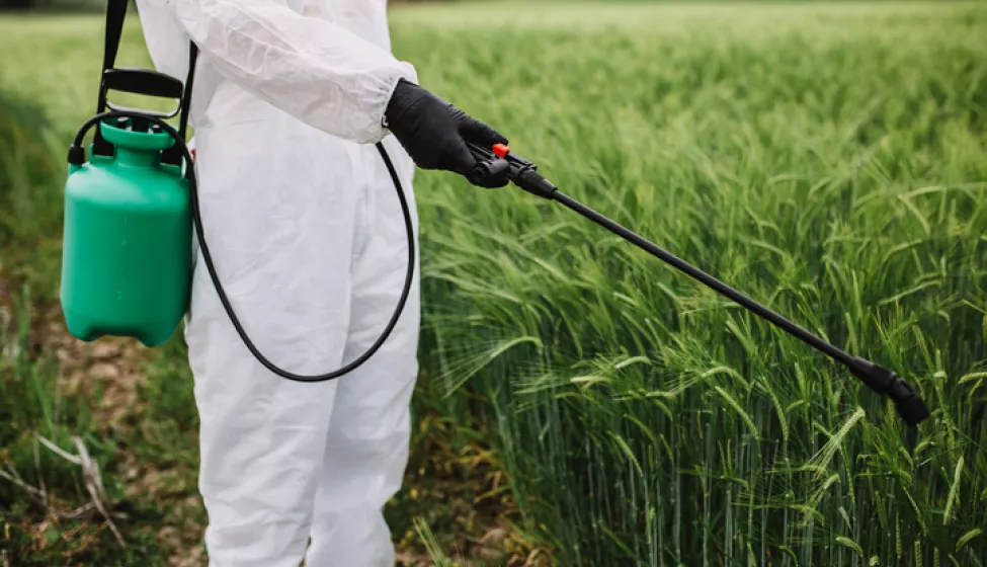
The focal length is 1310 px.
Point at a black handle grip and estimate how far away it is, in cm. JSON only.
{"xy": [143, 82], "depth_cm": 159.9}
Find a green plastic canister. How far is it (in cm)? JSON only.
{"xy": [126, 240], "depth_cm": 158.1}
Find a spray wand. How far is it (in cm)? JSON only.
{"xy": [550, 192], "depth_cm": 144.1}
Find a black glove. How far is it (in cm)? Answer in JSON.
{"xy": [438, 132], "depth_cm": 148.6}
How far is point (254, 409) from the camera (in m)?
1.625
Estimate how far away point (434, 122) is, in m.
1.487
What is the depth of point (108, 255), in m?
1.588
